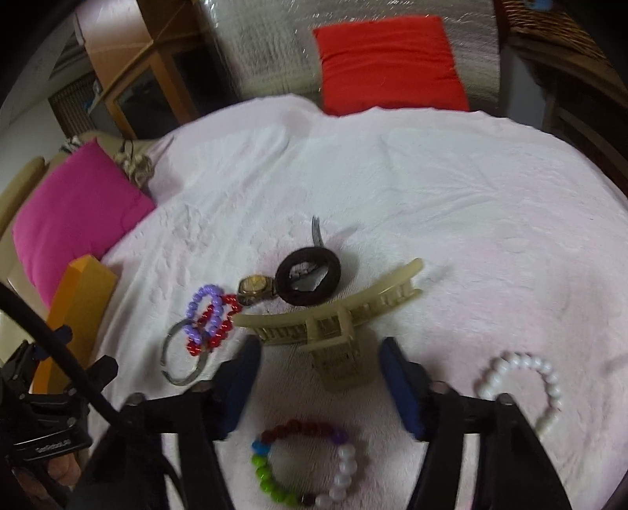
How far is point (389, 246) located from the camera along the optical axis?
179 millimetres

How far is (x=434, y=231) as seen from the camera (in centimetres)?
17.6

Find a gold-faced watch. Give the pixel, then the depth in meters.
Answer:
[255,288], 0.182 meters

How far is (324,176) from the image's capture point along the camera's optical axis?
0.887ft

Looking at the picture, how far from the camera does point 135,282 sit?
0.248m

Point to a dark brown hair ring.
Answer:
(308, 283)

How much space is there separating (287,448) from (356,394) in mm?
54

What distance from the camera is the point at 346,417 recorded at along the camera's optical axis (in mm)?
121

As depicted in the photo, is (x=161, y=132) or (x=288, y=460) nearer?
(x=288, y=460)

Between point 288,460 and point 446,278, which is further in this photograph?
point 446,278

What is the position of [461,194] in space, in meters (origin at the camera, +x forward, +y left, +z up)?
(0.195, -0.140, 0.080)

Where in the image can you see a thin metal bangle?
(173, 353)

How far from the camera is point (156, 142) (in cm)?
54.7

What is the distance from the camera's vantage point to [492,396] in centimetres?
9.9

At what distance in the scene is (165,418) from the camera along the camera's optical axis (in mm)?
59

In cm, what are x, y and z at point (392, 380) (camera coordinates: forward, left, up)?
(9.0, -3.1, -4.3)

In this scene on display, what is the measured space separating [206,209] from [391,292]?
28.1 centimetres

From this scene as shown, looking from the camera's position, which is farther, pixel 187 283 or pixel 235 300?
pixel 187 283

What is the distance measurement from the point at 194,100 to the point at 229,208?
2.274 ft

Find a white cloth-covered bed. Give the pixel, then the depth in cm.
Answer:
(432, 188), 20.9 cm

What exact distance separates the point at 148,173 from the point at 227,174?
292mm
